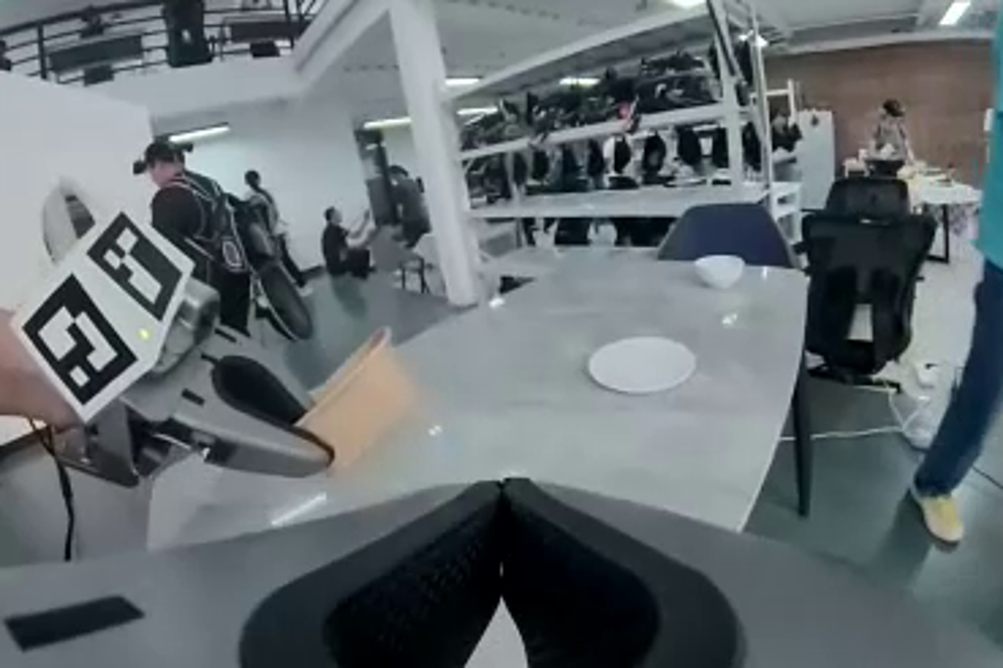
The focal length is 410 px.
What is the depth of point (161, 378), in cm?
18.2
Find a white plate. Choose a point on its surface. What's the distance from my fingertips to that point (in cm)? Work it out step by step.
Where the fingertips would meet: pixel (474, 470), depth ≈ 10.7 cm
White plate: pixel (648, 362), depth ≈ 58.6 cm
Ahead = object depth - fingertip depth = 58.6 - 10.7 = 47.9 cm
Right of the fingertips ≈ 22.7 cm
Down from the fingertips ≈ 7.4 cm
Total distance = √(ahead² + right² + down²) = √(47.9² + 22.7² + 7.4²) = 53.5 cm
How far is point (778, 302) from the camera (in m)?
0.690
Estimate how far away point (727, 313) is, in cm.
69.5
